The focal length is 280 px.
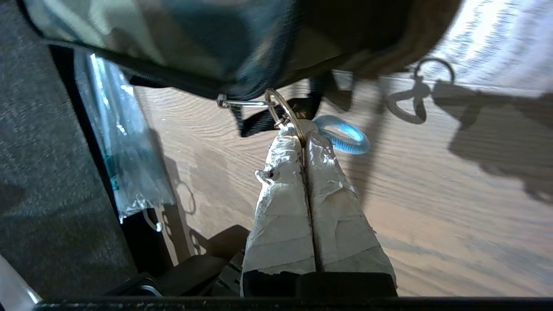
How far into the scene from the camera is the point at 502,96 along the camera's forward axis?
20.1 centimetres

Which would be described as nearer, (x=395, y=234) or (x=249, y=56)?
(x=249, y=56)

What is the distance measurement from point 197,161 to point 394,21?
42.0 cm

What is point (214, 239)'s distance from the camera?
2.051ft

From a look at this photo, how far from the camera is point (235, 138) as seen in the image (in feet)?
1.412

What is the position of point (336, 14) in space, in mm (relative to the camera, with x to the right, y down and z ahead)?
(30, -73, 141)

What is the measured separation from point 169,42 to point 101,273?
78.9cm

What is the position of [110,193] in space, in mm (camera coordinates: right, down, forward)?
(-416, 87, 694)

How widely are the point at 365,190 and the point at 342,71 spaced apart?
0.132 meters

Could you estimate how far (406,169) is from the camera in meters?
0.272

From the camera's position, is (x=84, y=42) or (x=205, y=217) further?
(x=205, y=217)

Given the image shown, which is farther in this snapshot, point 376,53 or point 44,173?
point 44,173

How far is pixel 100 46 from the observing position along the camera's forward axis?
8.33 inches

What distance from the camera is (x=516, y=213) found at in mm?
225

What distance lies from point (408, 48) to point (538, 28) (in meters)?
0.079

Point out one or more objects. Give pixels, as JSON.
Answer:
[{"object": "metal ring", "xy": [283, 111]}]

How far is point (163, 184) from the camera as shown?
661mm

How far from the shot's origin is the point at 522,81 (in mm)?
192
